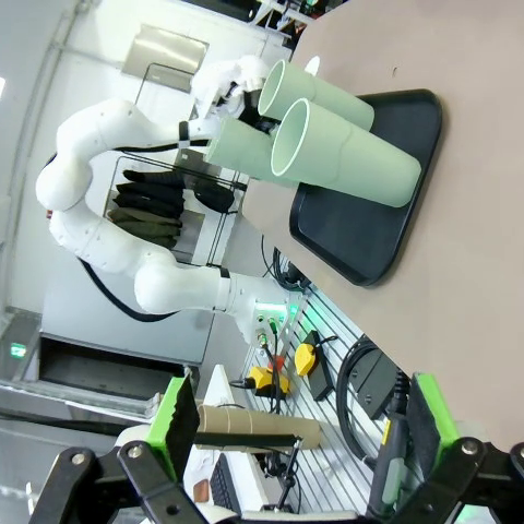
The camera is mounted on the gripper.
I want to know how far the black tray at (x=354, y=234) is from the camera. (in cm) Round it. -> about 55 centimeters
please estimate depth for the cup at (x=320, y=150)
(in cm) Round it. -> about 37 centimeters
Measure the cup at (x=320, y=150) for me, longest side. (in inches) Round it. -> about 7 inches
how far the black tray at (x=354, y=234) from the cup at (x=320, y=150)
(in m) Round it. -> about 0.20 meters
